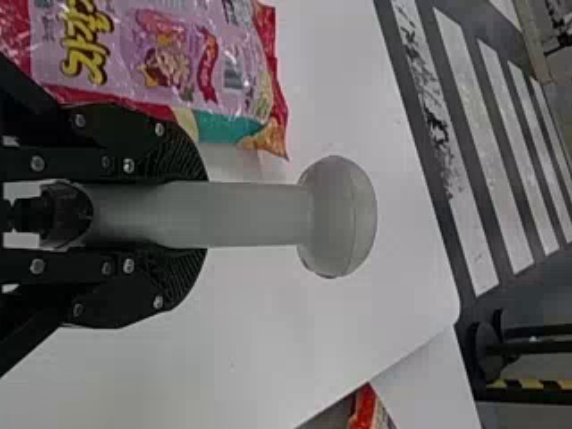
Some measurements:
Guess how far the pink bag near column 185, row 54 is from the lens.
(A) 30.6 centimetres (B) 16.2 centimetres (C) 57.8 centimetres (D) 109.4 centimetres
A
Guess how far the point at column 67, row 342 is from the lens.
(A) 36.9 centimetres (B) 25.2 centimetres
B
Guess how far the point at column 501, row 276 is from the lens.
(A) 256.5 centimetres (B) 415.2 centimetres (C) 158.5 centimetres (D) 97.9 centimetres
A
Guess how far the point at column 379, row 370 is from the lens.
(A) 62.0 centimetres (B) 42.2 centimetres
B
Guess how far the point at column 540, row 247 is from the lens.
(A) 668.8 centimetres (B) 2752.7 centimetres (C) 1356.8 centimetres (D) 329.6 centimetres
D
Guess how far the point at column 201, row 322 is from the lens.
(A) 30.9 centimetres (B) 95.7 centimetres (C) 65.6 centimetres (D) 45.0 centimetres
A
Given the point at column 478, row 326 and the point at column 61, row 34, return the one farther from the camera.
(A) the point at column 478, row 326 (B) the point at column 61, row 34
A
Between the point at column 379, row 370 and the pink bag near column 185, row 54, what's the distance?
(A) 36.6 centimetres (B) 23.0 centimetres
A
